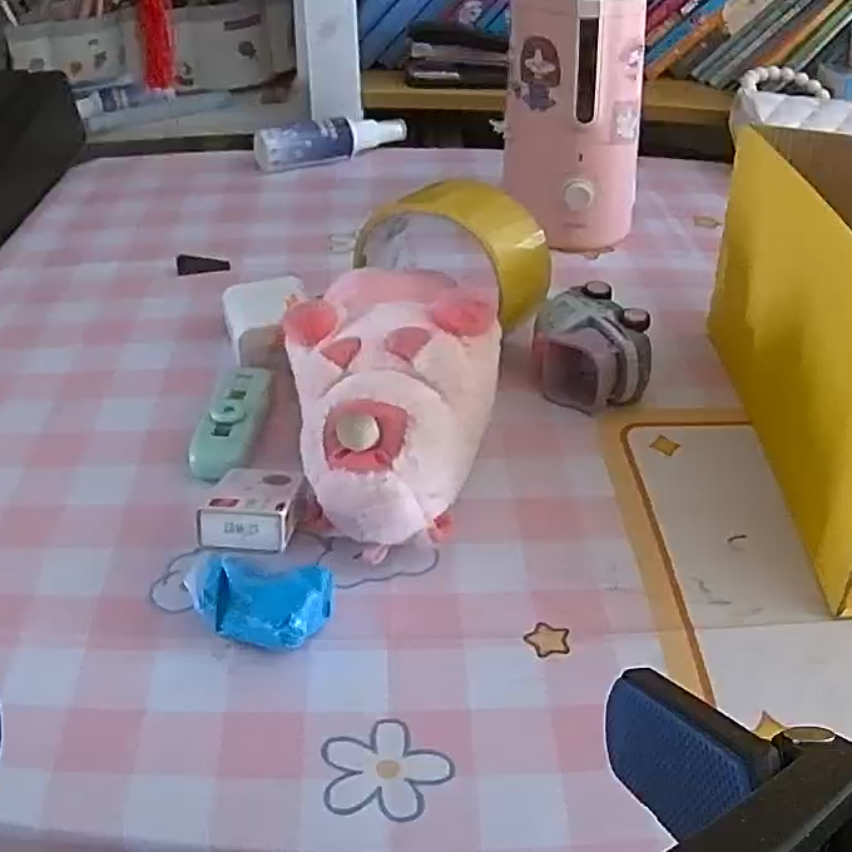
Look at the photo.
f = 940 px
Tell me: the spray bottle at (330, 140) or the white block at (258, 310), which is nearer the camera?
Pretty sure it's the white block.

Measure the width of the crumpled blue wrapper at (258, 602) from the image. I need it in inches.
Looks like 1.1in.

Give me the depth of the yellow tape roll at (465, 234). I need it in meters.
It's 0.413m away.

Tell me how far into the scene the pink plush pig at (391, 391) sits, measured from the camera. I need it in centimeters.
Roughly 33.0cm from the viewpoint.

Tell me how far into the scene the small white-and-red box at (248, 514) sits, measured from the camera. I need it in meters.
Maybe 0.326m.

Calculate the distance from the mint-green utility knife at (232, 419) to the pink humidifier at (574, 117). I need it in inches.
Estimated: 11.1in.

